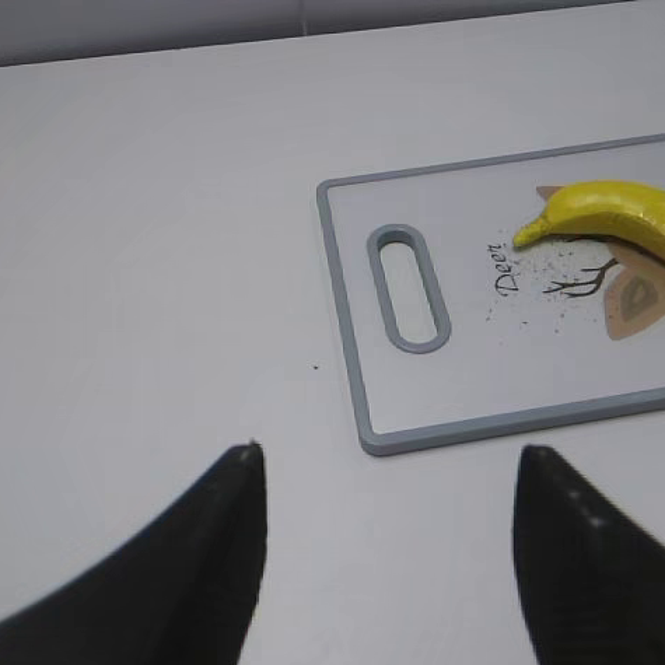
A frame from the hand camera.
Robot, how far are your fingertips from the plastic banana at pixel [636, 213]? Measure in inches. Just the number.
13.7
